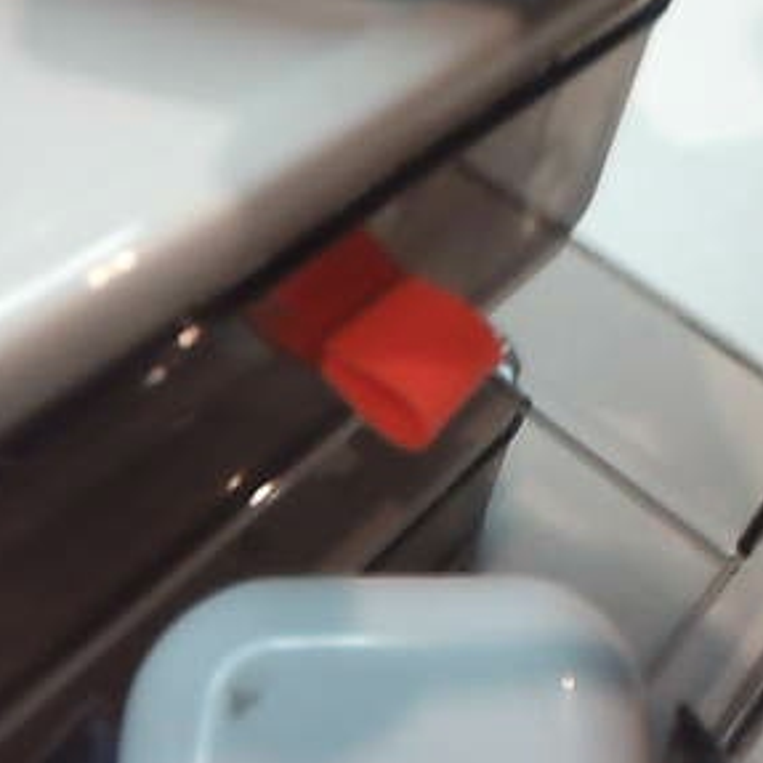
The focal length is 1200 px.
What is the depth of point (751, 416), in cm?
29.8
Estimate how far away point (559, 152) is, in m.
0.157
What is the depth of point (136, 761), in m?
0.086
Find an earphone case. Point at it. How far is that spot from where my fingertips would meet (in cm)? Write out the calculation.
Where the fingertips would meet: pixel (396, 761), depth ≈ 9.5 cm
Earphone case: pixel (378, 751), depth ≈ 8.8 cm
Forward = object depth - fingertip depth = 8.8 - 9.5 = -0.7 cm
Right of the fingertips ≈ -0.1 cm
Down from the fingertips ≈ -0.4 cm
Straight-line distance = √(forward² + right² + down²) = √((-0.7)² + (-0.1)² + (-0.4)²) = 0.8 cm
